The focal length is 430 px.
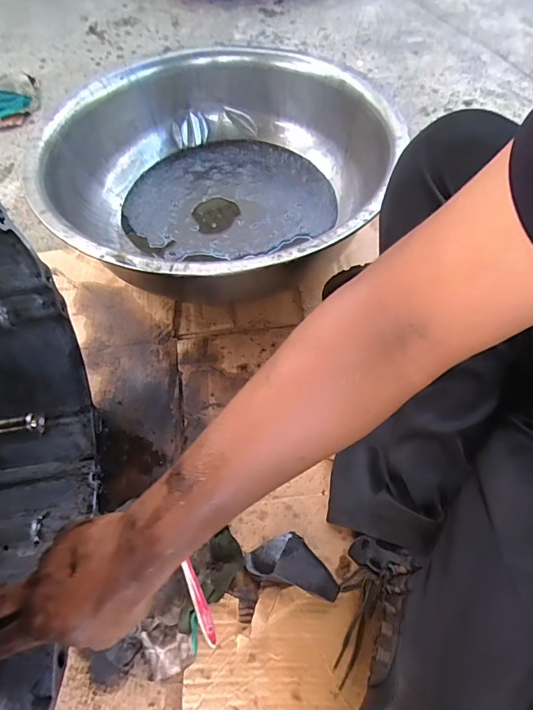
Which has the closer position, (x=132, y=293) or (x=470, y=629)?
(x=470, y=629)

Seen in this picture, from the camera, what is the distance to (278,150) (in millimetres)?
770

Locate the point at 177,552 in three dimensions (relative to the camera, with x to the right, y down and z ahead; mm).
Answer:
(-60, 133, 288)

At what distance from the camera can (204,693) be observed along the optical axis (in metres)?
0.394

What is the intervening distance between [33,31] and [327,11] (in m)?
0.709

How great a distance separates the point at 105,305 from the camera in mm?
623

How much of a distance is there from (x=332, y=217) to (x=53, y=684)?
0.663m

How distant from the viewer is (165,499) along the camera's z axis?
0.936 feet

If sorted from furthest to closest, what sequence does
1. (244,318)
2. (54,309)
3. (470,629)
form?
(244,318), (54,309), (470,629)

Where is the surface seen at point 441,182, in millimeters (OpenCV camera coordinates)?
(157, -155, 383)

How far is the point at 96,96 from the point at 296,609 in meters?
0.744

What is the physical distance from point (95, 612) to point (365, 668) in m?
0.277

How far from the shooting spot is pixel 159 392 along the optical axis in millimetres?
560

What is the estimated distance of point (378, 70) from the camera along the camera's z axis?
0.912 meters

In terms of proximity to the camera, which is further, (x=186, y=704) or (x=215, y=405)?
(x=215, y=405)

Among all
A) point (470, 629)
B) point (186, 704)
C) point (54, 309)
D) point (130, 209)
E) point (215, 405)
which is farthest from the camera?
point (130, 209)

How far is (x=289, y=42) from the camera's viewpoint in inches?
38.72

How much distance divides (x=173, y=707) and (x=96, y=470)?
0.249 metres

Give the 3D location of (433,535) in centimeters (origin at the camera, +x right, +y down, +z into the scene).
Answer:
(15.2, 16.4, 38.8)

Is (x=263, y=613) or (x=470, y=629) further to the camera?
(x=263, y=613)

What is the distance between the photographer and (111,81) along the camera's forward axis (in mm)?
663

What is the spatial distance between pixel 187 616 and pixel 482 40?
1.218 meters

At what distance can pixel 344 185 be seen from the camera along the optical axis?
0.695 metres
